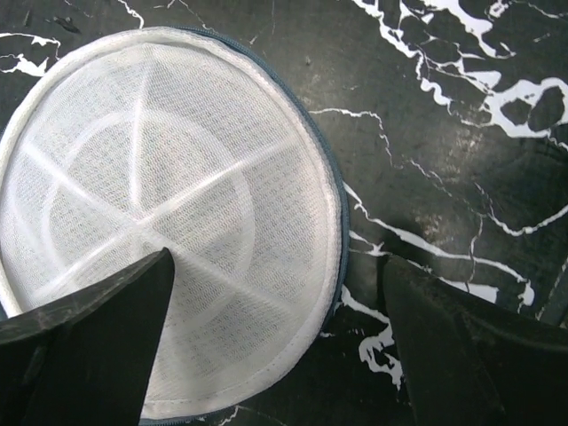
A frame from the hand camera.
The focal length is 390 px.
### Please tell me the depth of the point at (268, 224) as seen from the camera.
15.0 centimetres.

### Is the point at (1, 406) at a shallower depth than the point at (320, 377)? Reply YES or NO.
YES.

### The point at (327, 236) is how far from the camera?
14.7 centimetres.

